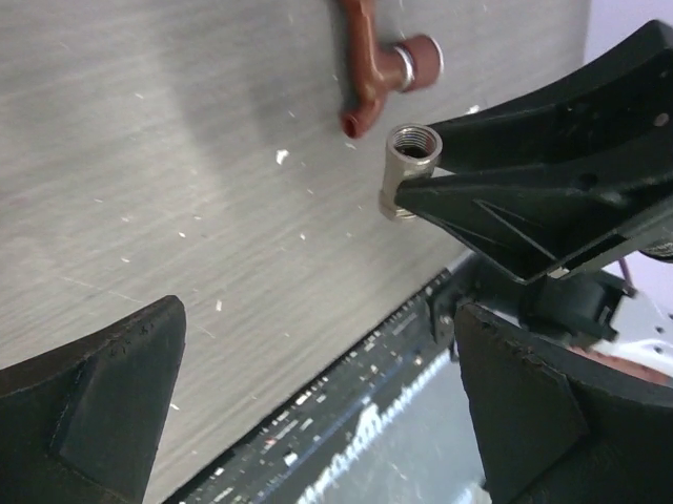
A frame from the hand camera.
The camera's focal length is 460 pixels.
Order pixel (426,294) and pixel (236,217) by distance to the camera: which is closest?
Pixel (236,217).
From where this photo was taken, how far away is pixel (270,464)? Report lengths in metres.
0.377 m.
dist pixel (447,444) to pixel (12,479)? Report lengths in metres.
0.651 m.
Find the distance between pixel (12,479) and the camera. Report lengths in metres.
0.066 m.
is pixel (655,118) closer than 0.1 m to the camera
No.
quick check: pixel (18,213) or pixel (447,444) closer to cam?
Pixel (18,213).
